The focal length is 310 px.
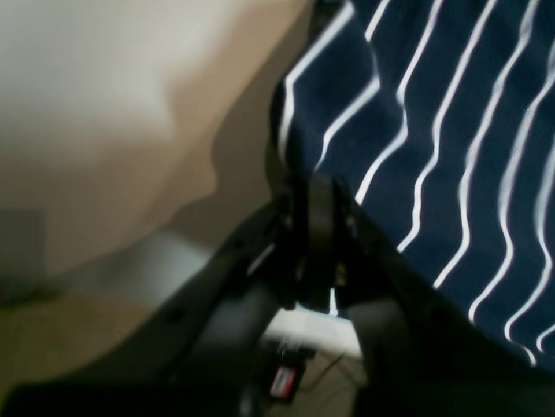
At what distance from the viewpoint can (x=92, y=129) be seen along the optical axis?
0.13 m

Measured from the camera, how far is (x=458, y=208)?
0.523 feet

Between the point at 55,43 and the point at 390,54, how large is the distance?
0.13 metres

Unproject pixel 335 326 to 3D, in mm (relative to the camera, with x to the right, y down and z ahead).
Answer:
(30, 62, 160)

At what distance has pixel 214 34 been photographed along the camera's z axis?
130 millimetres

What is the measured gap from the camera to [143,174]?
133 mm

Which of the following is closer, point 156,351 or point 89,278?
point 156,351

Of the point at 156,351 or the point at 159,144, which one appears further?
the point at 159,144

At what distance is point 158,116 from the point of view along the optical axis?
13.1 centimetres

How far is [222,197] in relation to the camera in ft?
0.45

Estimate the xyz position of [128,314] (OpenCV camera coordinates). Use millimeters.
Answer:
(-61, 44, 137)

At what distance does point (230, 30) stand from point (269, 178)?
0.201 ft

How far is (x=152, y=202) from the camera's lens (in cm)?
13.4

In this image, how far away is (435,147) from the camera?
15.1cm

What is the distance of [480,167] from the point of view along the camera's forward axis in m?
0.16

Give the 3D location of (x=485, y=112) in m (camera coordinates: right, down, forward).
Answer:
(0.112, -0.052, 0.158)

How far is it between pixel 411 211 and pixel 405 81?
0.202 ft

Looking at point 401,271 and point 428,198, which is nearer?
point 401,271

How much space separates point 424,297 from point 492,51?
15.7 centimetres

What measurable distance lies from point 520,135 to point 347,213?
0.15 m
